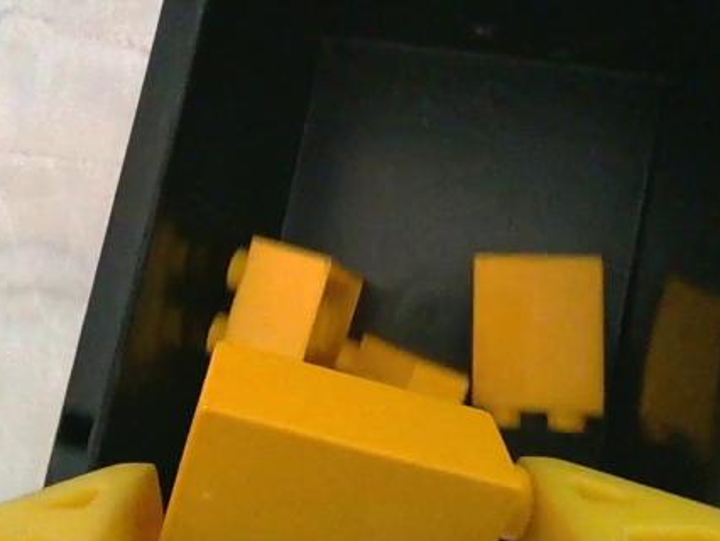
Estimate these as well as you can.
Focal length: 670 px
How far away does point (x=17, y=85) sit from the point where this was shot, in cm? 22.0cm
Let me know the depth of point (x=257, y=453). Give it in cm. 7.4cm
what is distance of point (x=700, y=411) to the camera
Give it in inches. 4.7in
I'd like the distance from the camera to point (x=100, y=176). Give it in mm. 212mm
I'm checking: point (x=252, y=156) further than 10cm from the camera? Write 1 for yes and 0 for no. 1
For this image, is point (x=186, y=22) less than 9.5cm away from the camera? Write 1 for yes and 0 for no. 0
